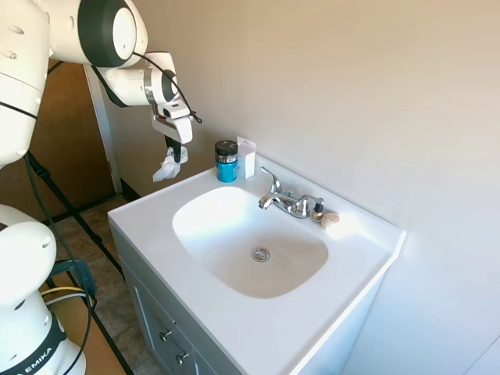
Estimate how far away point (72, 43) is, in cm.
41.2
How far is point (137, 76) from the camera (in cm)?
79.4
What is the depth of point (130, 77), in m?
0.793
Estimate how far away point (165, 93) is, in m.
0.805
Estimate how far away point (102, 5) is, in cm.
39.6
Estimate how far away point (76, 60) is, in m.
0.447
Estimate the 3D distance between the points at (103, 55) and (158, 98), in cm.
39.1
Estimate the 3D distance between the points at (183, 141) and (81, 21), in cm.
53.7
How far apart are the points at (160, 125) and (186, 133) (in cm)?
13.4
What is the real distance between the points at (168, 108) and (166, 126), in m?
0.077
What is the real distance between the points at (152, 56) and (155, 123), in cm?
23.7
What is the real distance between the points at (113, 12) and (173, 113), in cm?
48.2
